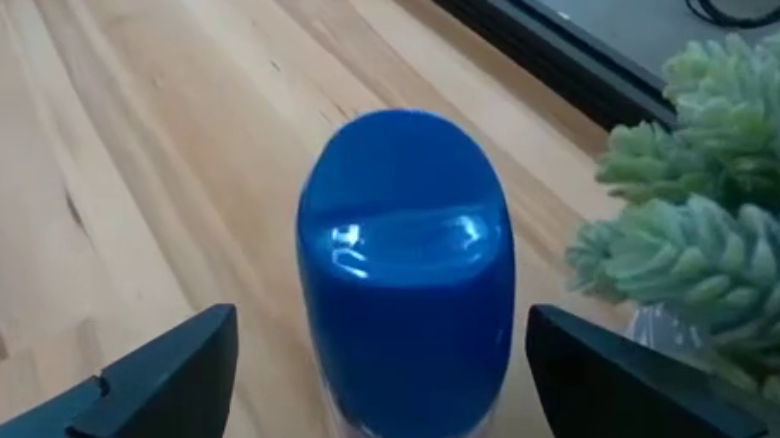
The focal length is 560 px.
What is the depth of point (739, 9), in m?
1.587
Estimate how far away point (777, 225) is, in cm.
8.5
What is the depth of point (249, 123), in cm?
24.6
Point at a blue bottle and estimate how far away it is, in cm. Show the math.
Location: (402, 214)
Endpoints: (302, 279), (513, 279)
Size in the image = 513 − 302 = 211 px
Physical size ≈ 3.6 cm
Depth = focal length × physical size ÷ size in the image = 560 × 3.6 ÷ 211 = 9.6 cm
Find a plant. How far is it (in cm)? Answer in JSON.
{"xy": [744, 244], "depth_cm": 8.4}
